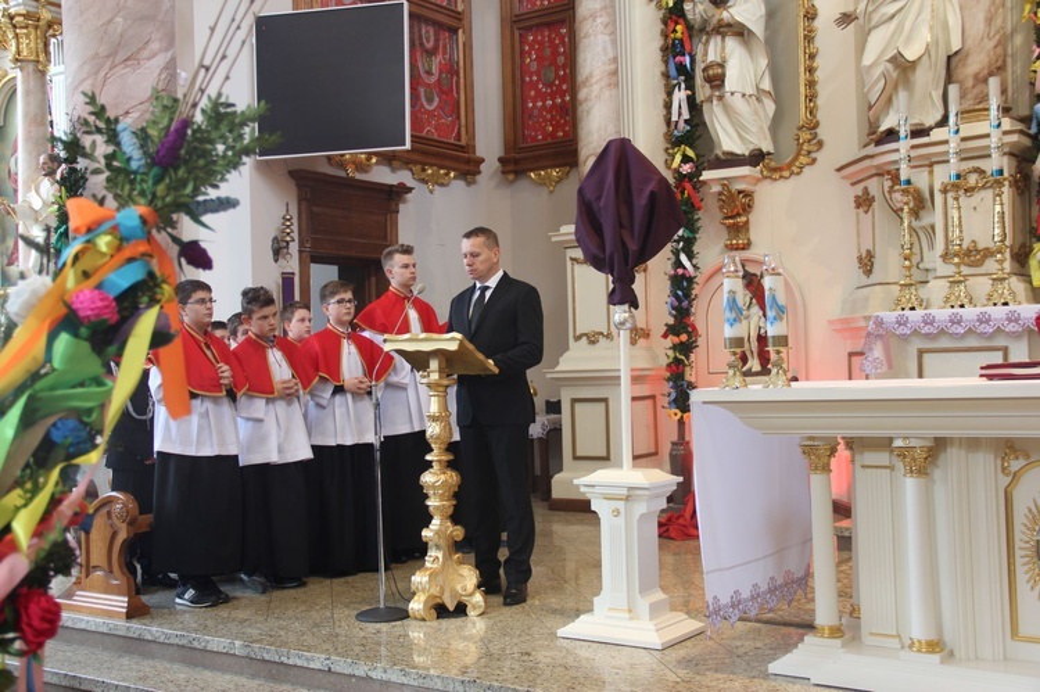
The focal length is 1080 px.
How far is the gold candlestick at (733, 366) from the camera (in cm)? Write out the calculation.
Opposite edges: (732, 337), (734, 388)
True size ≈ 18.3 cm
Size in the image = √((734 - 732)² + (388 - 337)²) = 51 px
Distance = focal length · true size / size in the image = 1080 · 18.3 / 51 = 387.5 cm
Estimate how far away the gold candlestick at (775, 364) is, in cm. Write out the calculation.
Opposite edges: (777, 335), (777, 387)
True size ≈ 18.3 cm
Size in the image = 387 - 335 = 52 px
Distance = focal length · true size / size in the image = 1080 · 18.3 / 52 = 380.1 cm
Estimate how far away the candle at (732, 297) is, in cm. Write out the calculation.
Opposite edges: (732, 254), (735, 350)
True size ≈ 36.0 cm
Size in the image = √((735 - 732)² + (350 - 254)²) = 96 px
Distance = focal length · true size / size in the image = 1080 · 36.0 / 96 = 405.0 cm
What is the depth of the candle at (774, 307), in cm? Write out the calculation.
Opposite edges: (772, 255), (778, 347)
True size ≈ 33.8 cm
Size in the image = √((778 - 772)² + (347 - 255)²) = 92 px
Distance = focal length · true size / size in the image = 1080 · 33.8 / 92 = 396.8 cm
